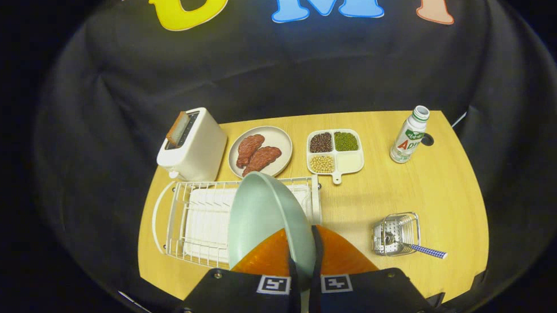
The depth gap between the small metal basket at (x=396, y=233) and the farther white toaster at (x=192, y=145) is 14.2 cm.
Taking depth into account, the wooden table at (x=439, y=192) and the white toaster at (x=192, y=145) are 66.8 cm apart.
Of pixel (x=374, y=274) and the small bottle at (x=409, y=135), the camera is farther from the small bottle at (x=409, y=135).
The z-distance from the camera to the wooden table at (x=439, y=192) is 34.8 cm.
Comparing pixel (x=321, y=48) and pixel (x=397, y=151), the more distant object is pixel (x=321, y=48).
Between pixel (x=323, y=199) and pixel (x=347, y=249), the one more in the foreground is pixel (x=347, y=249).
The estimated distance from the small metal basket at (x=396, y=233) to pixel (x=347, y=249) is 32.2 cm.
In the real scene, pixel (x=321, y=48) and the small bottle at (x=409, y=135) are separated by 40.0 cm, point to point.
